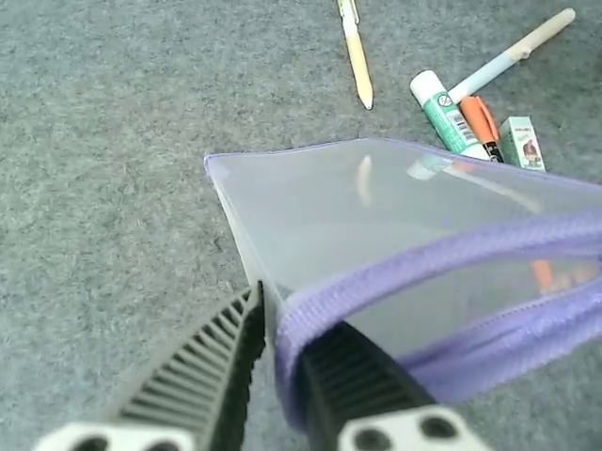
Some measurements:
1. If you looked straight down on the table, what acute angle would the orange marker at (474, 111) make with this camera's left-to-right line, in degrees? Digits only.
73
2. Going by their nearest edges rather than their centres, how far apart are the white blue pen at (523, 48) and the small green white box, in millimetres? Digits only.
33
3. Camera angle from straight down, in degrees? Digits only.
22
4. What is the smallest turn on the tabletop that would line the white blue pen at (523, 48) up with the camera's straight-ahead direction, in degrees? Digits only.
51
